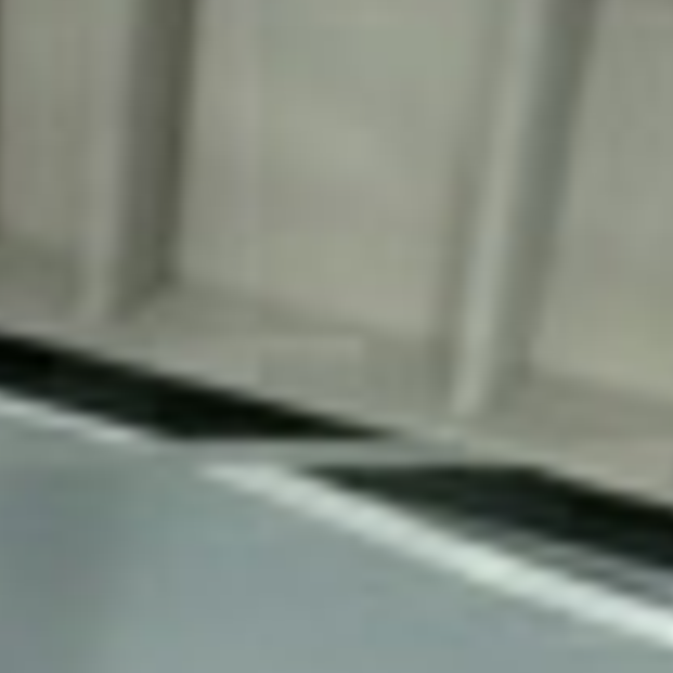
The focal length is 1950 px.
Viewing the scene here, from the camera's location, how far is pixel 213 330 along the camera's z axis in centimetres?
28.0

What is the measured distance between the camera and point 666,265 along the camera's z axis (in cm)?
26.9

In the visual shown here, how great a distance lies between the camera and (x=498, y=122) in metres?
0.251

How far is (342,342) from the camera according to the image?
28.0 cm

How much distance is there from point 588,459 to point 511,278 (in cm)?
2.7

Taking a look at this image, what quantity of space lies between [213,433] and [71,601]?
0.174 m

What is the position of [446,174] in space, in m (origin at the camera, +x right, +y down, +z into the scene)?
(0.015, -0.022, 0.272)

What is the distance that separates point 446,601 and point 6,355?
0.150m

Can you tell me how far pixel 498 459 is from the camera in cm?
25.4

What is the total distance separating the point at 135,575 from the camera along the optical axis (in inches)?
16.68

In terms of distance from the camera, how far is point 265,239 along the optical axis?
0.936 feet

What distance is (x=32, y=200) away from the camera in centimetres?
29.3

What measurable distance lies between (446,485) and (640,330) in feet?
0.127

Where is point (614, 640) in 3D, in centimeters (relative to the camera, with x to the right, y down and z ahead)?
(5.7, 6.2, 39.4)

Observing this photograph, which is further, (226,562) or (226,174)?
(226,562)

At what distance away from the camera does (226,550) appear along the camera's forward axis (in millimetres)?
415

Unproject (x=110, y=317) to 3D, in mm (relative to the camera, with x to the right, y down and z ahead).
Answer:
(-31, -3, 276)

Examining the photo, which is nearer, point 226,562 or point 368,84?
point 368,84

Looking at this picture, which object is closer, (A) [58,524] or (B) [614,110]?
(B) [614,110]

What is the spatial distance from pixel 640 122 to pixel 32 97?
0.087m

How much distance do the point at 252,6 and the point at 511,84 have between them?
0.044m
